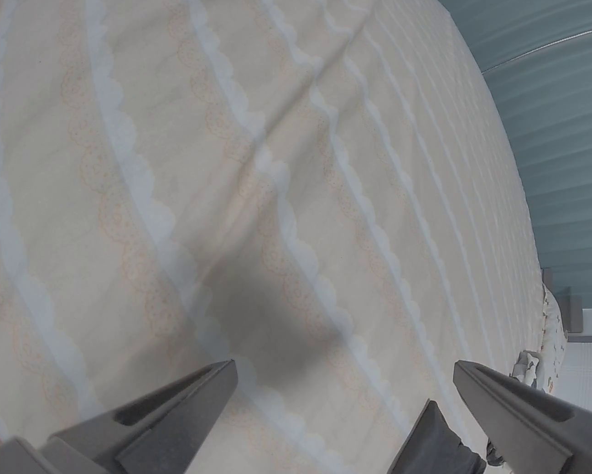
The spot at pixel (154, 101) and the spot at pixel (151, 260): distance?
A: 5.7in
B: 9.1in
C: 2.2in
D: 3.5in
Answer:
D: 3.5in
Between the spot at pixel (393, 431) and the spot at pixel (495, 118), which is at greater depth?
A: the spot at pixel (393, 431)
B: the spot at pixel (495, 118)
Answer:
B: the spot at pixel (495, 118)
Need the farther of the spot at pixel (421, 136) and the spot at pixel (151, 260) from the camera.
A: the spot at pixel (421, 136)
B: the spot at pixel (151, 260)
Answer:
A: the spot at pixel (421, 136)
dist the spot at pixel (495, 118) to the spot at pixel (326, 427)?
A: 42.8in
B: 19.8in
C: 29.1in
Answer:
A: 42.8in
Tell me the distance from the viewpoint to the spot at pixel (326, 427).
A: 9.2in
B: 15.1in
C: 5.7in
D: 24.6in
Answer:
C: 5.7in
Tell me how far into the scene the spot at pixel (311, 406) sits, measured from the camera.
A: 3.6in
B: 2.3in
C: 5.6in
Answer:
C: 5.6in
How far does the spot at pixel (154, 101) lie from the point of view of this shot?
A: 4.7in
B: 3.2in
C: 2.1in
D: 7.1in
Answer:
A: 4.7in
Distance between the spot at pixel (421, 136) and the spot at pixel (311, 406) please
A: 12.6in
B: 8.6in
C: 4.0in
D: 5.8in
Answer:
A: 12.6in
